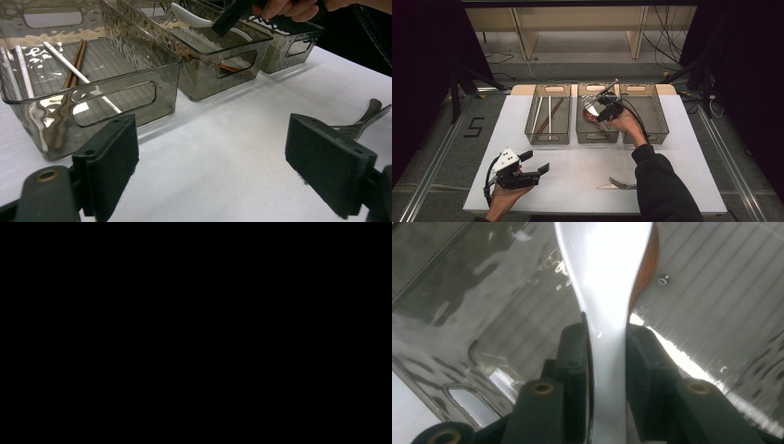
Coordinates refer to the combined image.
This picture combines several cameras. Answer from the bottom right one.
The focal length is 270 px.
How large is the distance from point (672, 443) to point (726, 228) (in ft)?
0.557

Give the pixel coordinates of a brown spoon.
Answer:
(651, 258)

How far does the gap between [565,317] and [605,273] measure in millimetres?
105

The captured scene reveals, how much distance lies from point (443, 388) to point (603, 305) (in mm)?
91

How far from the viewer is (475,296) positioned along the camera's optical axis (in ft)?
0.519

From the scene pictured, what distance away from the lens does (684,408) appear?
0.063 meters

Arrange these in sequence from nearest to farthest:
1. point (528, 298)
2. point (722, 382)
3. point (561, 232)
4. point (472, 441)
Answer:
point (472, 441)
point (561, 232)
point (722, 382)
point (528, 298)

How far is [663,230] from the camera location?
0.189 metres

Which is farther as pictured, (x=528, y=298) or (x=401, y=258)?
(x=528, y=298)

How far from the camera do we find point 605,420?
0.094 m

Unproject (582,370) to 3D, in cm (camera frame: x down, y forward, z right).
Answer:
(1.0, 7.4, -0.2)

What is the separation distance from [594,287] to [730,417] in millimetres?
48

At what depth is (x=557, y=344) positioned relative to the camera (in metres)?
0.182

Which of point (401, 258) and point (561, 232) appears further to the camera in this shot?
point (401, 258)

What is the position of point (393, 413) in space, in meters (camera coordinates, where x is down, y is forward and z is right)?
(0.057, 0.186, -0.138)

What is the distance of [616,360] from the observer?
0.089 meters

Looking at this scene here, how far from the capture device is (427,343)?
0.145m

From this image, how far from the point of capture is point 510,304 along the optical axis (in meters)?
0.190

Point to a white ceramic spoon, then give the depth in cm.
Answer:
[604, 240], 8.1 cm
